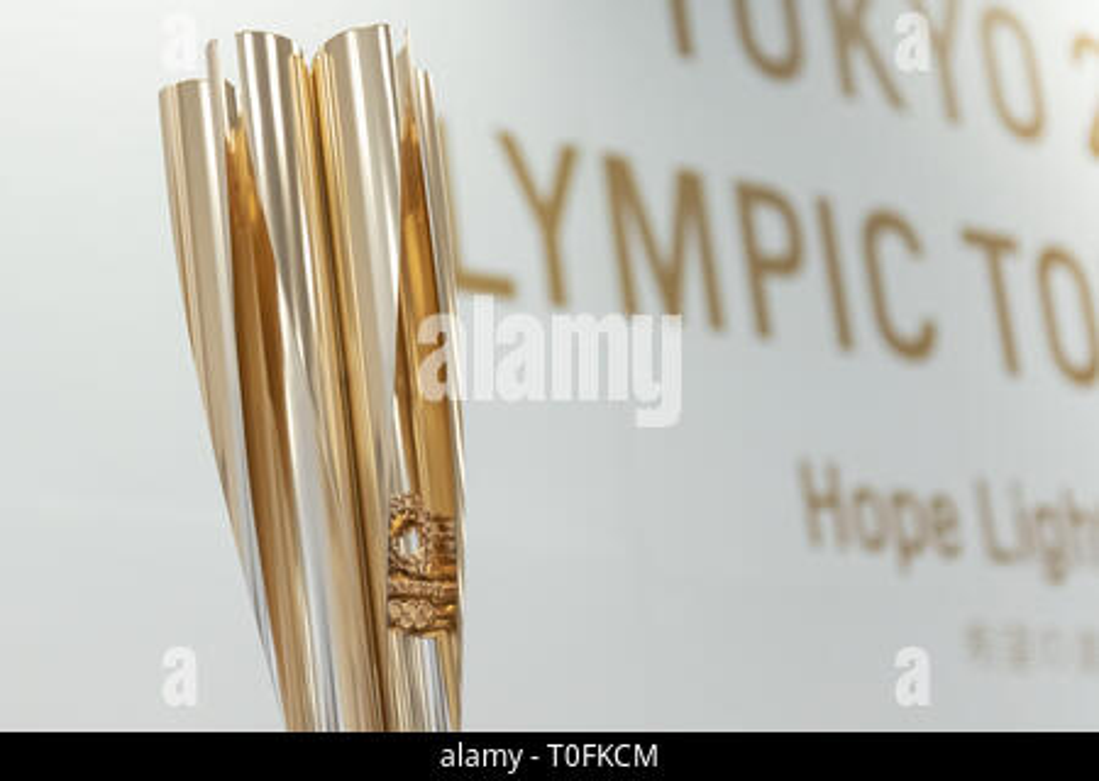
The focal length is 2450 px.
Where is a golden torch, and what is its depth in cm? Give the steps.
Position in the image: (328, 367)
Edges: (284, 40), (377, 728)
Span in pixels = sqrt((377 - 284)**2 + (728 - 40)**2) = 694 px
Physical span ~ 28.0 cm
Distance = focal length * physical span / span in pixels = 2450 * 28.0 / 694 = 98.8 cm
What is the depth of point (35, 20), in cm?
129.1
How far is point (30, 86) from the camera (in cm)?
128.1
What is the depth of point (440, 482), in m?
1.002
